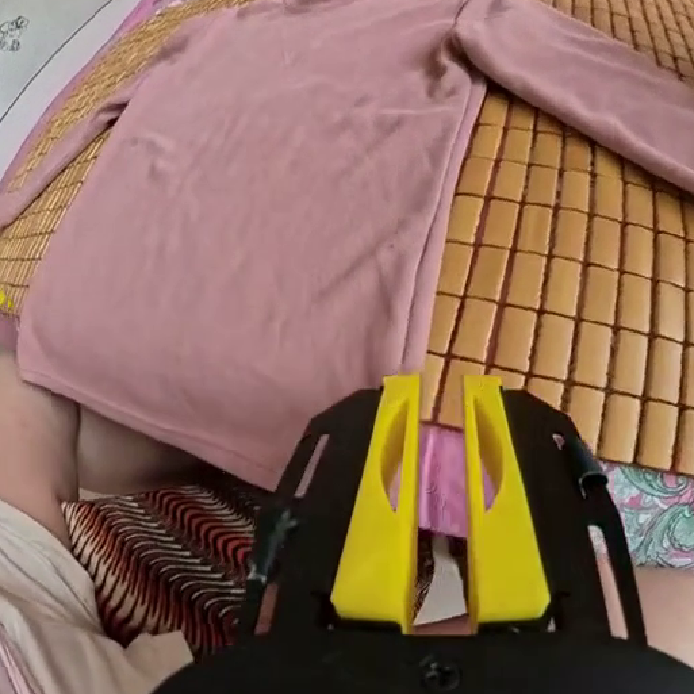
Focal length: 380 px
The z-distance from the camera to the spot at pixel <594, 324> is 22cm.
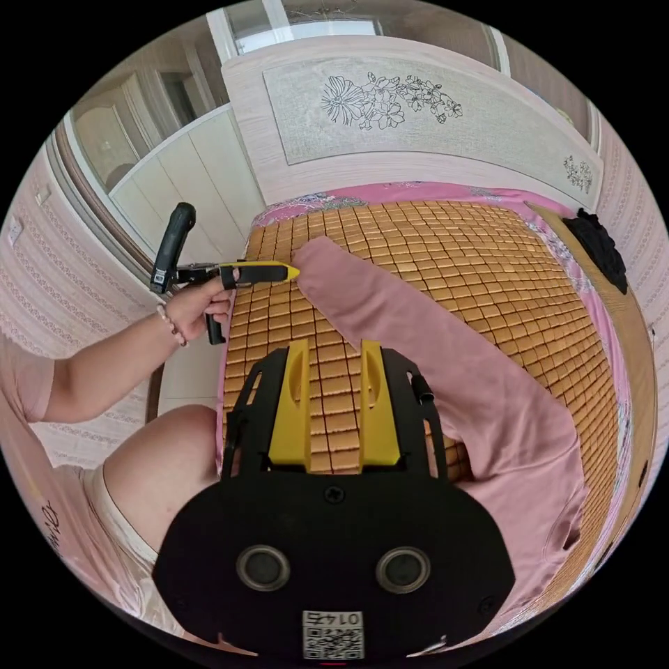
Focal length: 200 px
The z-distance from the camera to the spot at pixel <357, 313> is 27cm.
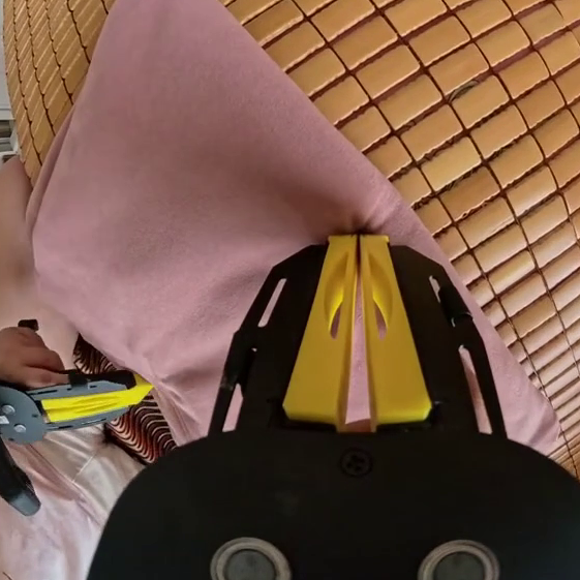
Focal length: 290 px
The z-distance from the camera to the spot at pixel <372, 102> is 13cm.
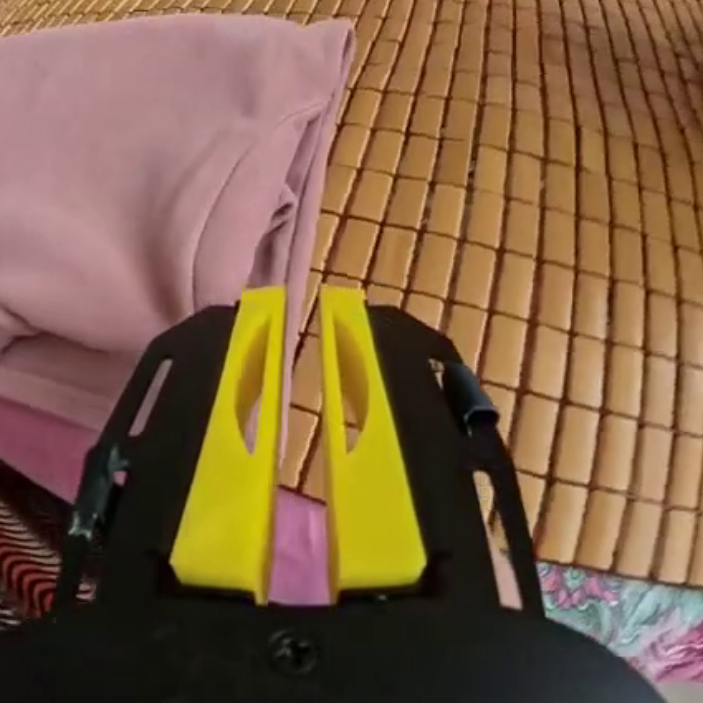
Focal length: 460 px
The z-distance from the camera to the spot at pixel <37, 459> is 27cm.
